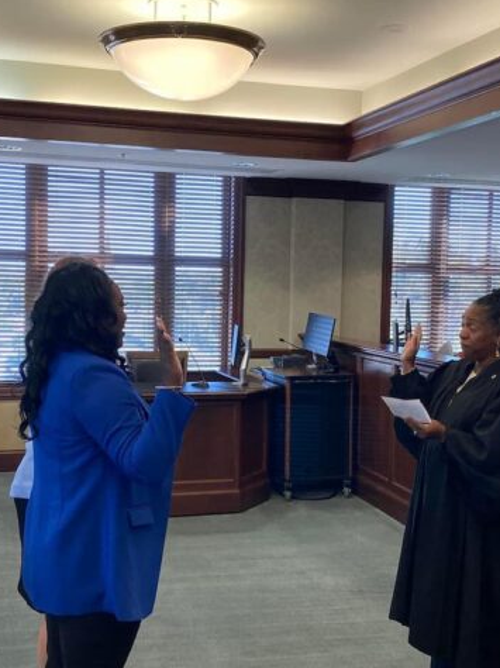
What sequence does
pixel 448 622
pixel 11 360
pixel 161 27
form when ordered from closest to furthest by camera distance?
pixel 448 622
pixel 161 27
pixel 11 360

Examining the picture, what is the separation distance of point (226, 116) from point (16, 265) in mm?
2249

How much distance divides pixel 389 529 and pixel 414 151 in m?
2.50

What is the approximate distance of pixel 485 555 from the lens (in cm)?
279

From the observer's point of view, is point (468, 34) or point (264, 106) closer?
point (468, 34)

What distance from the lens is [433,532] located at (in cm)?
285

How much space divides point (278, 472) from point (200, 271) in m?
1.99

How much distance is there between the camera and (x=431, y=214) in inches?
316

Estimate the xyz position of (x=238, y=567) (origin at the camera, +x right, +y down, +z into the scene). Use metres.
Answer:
(-0.06, 1.28, 4.71)

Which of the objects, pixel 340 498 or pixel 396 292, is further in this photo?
pixel 396 292

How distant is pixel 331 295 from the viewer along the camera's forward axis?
7.39 m

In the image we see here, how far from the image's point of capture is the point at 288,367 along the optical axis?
21.7ft

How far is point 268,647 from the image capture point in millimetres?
3672

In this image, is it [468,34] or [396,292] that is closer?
[468,34]

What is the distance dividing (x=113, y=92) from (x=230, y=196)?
190 cm

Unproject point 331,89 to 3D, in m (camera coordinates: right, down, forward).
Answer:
(0.58, -1.73, 6.06)

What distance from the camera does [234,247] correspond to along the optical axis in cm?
734

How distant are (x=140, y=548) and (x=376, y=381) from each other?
4288mm

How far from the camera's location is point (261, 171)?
6.77m

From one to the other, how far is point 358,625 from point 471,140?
2985 mm

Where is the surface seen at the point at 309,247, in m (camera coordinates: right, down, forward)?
(0.50, -0.74, 7.29)

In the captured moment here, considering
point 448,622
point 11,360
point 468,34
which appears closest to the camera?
point 448,622

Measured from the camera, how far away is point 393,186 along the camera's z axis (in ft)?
25.2
